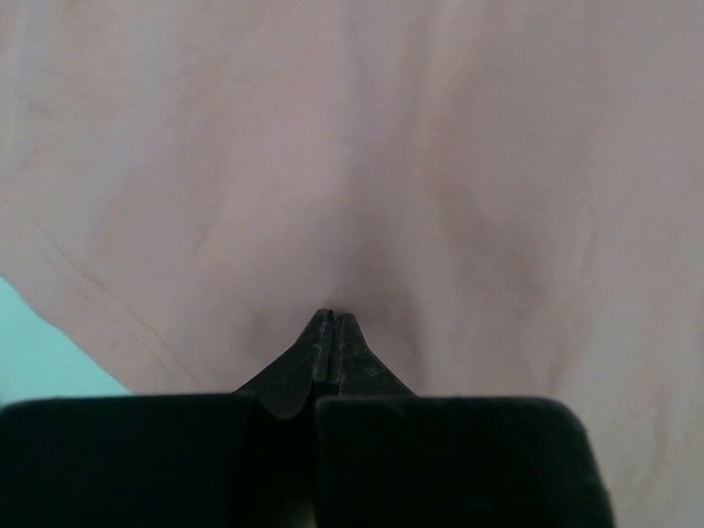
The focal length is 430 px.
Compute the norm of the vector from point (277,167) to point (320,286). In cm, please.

4.3 cm

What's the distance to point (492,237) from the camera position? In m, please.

0.141 m

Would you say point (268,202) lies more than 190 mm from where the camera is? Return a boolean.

false

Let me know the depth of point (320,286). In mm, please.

150 mm

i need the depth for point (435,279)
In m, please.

0.146 m

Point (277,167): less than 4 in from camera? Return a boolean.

false

